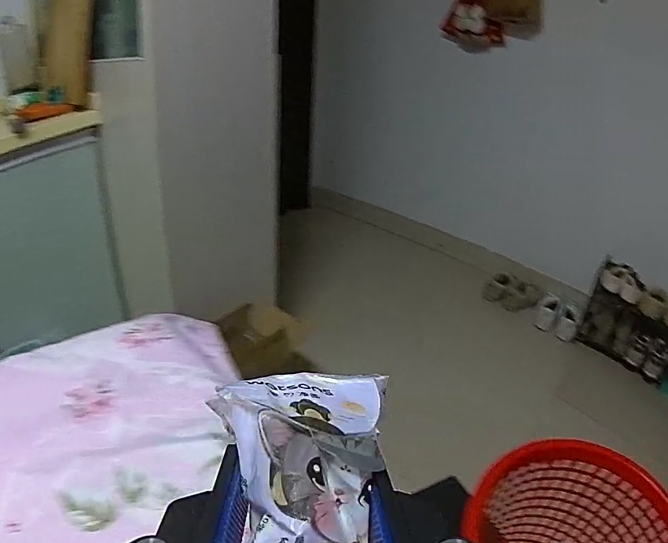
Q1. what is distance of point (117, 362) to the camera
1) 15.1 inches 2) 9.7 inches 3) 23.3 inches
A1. 1) 15.1 inches

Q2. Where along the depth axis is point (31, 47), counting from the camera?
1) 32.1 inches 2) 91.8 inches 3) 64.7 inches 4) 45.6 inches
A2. 4) 45.6 inches

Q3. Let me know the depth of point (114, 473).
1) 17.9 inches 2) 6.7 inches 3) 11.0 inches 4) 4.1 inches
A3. 3) 11.0 inches

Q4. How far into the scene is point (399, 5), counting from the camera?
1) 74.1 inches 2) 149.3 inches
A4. 1) 74.1 inches

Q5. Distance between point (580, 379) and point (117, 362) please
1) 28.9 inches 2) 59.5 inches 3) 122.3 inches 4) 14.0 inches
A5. 2) 59.5 inches

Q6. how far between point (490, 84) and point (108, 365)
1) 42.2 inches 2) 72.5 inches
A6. 2) 72.5 inches

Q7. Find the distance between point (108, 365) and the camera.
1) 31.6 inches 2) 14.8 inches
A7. 2) 14.8 inches

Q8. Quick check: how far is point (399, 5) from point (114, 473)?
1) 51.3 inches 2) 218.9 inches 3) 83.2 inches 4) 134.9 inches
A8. 3) 83.2 inches

